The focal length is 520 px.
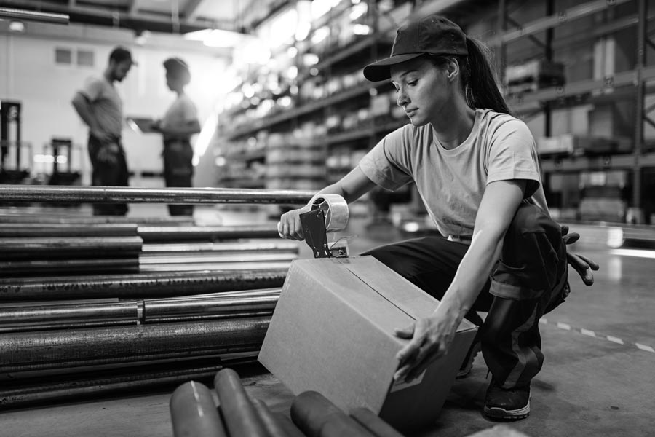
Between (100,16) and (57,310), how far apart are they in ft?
38.1

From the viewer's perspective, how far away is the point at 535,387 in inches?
66.1

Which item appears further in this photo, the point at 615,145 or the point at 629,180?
the point at 629,180

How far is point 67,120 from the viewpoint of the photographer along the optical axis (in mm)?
17172

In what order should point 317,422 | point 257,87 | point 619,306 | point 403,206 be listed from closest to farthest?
1. point 317,422
2. point 619,306
3. point 403,206
4. point 257,87

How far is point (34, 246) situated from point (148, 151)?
16.8m

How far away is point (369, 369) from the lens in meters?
1.15

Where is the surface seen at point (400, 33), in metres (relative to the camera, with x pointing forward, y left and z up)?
(1.45, -0.21, 0.52)

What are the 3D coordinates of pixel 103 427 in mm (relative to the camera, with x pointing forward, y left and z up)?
(1366, 593, -553)

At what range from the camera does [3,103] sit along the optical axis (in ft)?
33.8

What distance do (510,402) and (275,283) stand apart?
3.57ft

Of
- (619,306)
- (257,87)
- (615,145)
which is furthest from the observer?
(257,87)

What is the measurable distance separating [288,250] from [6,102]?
9.81 metres

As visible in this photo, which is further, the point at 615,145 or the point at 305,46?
the point at 305,46

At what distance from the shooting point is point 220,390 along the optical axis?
3.73 feet

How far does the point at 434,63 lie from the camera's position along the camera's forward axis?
1.43 metres

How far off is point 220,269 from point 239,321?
716mm

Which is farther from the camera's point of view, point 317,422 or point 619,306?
point 619,306

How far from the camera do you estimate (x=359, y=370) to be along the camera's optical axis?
117 cm

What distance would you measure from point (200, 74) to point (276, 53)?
711 cm

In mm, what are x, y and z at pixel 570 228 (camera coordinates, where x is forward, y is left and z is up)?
(5426, -2563, -103)

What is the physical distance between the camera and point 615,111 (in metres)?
5.74

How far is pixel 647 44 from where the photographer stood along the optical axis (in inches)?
245
